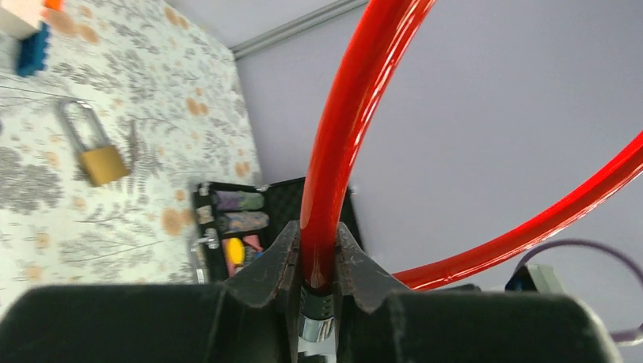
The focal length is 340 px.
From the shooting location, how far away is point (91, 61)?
484 millimetres

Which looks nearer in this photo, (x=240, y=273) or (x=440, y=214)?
(x=240, y=273)

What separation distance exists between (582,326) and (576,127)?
0.889 metres

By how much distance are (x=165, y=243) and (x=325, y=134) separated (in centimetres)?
50.2

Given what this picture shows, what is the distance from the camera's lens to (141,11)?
626mm

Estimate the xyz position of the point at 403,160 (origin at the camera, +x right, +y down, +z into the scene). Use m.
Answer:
(0.203, -0.053, 0.843)

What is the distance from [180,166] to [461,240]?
0.631 m

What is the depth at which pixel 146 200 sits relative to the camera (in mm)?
508

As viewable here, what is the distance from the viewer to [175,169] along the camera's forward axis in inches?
23.23

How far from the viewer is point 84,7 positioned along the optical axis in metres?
0.501

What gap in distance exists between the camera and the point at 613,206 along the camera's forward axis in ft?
2.318

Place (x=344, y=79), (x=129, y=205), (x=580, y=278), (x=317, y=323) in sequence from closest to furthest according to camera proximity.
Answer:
(x=344, y=79) < (x=317, y=323) < (x=129, y=205) < (x=580, y=278)

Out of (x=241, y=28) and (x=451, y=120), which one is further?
(x=241, y=28)

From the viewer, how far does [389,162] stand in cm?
85.2

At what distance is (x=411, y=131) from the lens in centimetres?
84.1

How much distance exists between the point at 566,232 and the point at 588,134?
217 millimetres

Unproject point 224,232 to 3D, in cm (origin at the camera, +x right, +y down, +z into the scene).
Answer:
(-17.6, 9.2, 61.7)

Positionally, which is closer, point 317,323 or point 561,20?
point 317,323

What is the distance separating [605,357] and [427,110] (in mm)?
855

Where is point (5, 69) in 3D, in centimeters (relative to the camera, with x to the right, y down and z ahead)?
(-34.7, -12.2, 37.1)

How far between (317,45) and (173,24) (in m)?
0.369

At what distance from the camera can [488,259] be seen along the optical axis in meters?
0.139

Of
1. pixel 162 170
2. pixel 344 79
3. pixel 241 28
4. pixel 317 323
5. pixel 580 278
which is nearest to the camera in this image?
pixel 344 79
